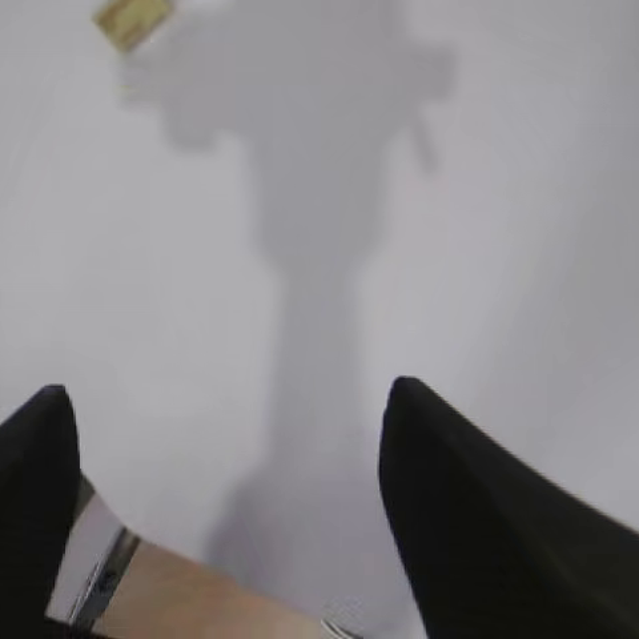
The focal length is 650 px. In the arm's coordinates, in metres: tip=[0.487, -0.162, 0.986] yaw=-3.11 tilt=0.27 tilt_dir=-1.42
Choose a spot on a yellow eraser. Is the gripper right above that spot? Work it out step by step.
Yellow eraser: pixel (127, 20)
Where the gripper would land: (238, 280)
Gap right in the picture ≈ -0.049 m
Gap up in the picture ≈ 0.119 m
Picture right, in the arm's axes = (cos(yaw), sin(yaw)) = (cos(-3.11), sin(-3.11)) = (-1.000, -0.032)
Picture up, in the arm's axes = (-sin(yaw), cos(yaw)) = (0.032, -1.000)
Move = gap right × picture right + gap up × picture up = -0.049 × (-1.000, -0.032) + 0.119 × (0.032, -1.000) = (0.053, -0.117) m
Goal = tip + move = (0.487, -0.162) + (0.053, -0.117) = (0.540, -0.279) m
Distance to move = √(0.053² + (-0.117)²) = 0.128 m
Lined up (within 0.02 m)? 0.128 ≥ 0.02, so no
